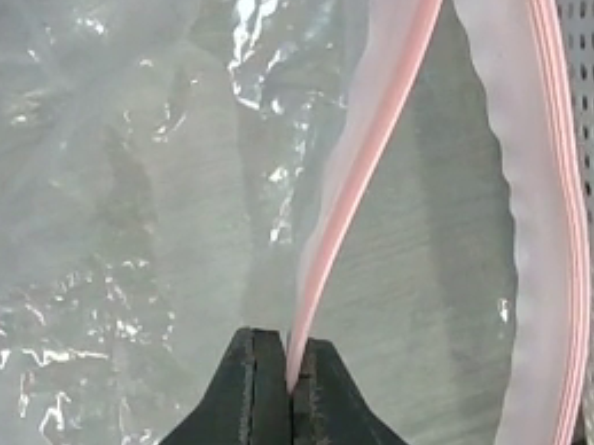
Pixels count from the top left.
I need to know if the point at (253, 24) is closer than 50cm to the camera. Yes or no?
yes
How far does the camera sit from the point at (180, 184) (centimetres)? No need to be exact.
36cm
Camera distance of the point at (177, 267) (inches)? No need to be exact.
15in
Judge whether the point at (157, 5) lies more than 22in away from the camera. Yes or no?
no
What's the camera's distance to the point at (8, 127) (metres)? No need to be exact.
0.35m
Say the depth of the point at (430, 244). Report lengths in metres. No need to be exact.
0.38m
